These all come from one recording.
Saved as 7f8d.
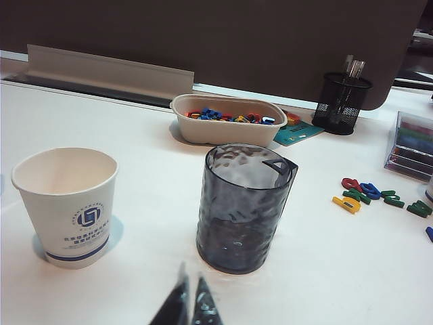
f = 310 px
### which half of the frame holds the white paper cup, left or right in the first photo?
Left

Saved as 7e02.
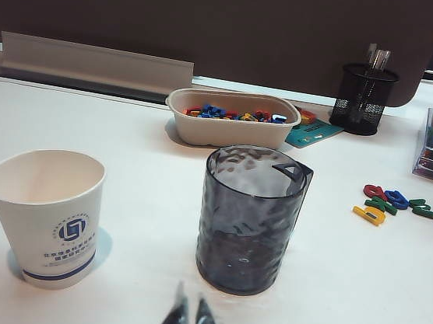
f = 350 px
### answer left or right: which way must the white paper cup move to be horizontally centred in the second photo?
Right

